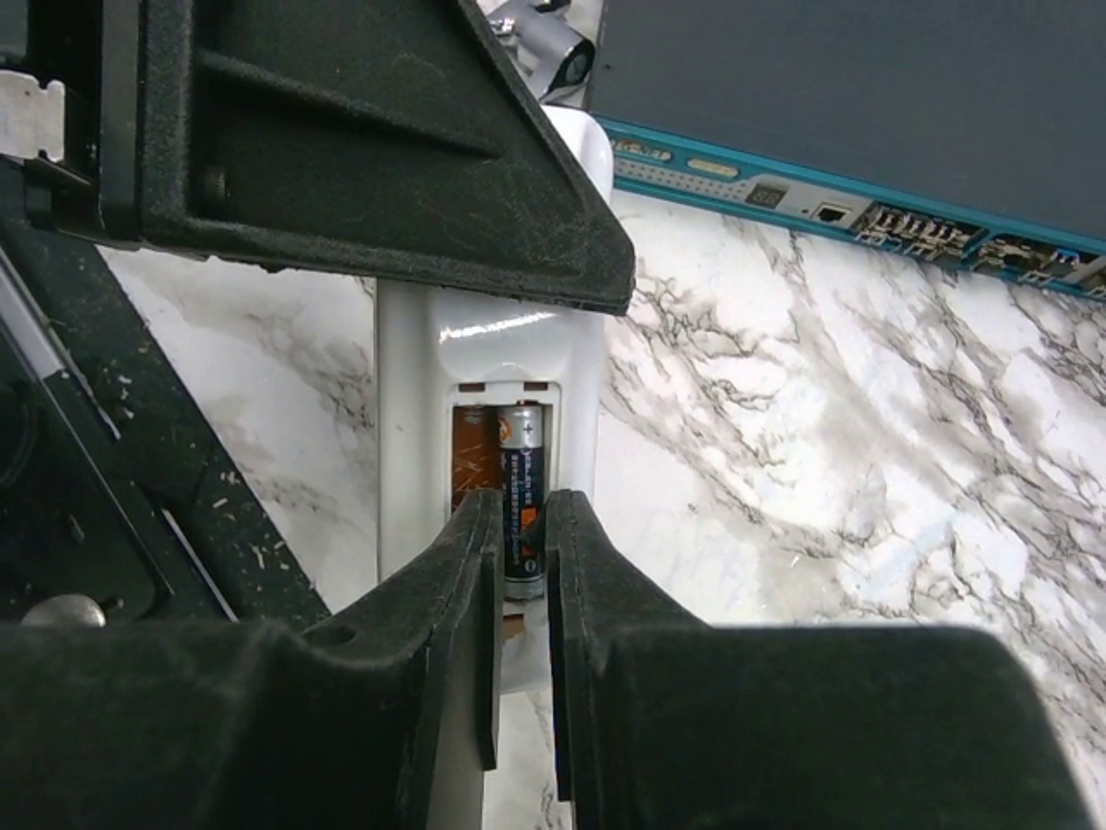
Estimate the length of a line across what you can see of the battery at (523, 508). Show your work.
Actual size: about 4.3 cm
Opposite edges: (520, 405), (527, 598)
Apparent size = sqrt((527 - 520)^2 + (598 - 405)^2) = 193 px
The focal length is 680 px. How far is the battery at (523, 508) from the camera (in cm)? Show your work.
Depth = focal length * actual size / apparent size = 680 * 4.3 / 193 = 15.2 cm
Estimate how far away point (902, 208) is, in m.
0.330
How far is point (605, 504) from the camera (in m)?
0.299
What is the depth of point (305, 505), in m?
0.280
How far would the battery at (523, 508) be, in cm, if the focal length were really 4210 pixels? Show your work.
Depth = focal length * actual size / apparent size = 4210 * 4.3 / 193 = 93.8 cm
